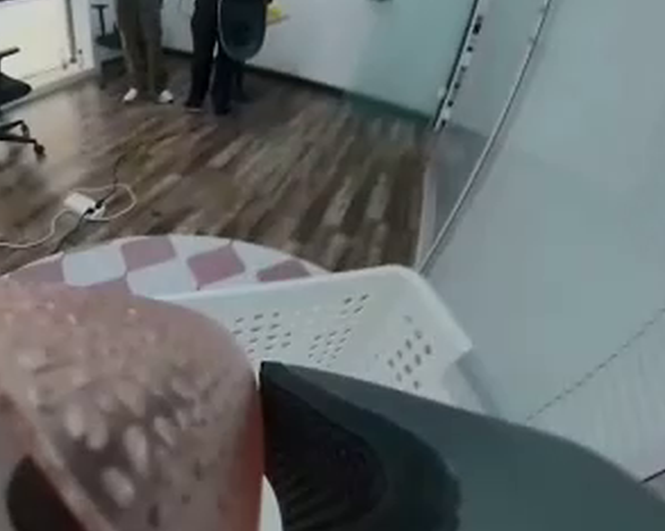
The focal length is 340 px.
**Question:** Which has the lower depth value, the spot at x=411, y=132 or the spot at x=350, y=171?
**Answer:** the spot at x=350, y=171

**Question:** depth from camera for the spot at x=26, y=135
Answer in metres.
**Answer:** 1.68 metres

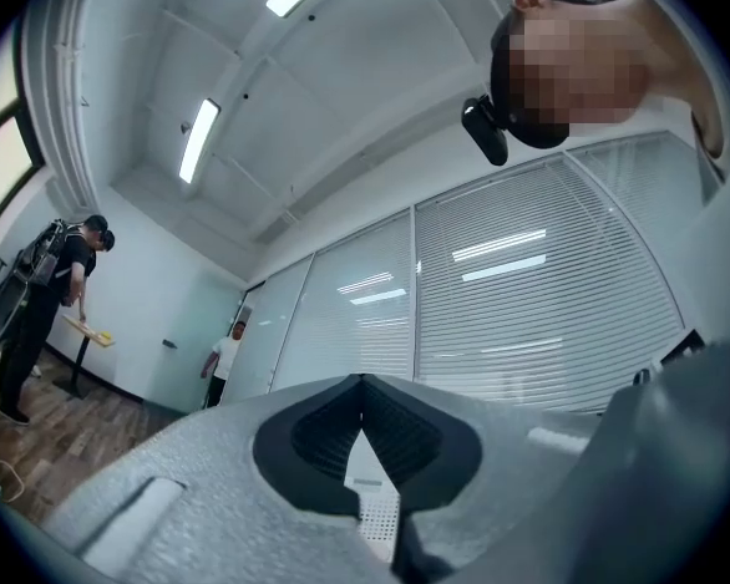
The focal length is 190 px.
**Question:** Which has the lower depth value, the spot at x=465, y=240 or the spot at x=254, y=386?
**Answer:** the spot at x=465, y=240

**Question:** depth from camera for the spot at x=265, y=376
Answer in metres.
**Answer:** 1.40 metres

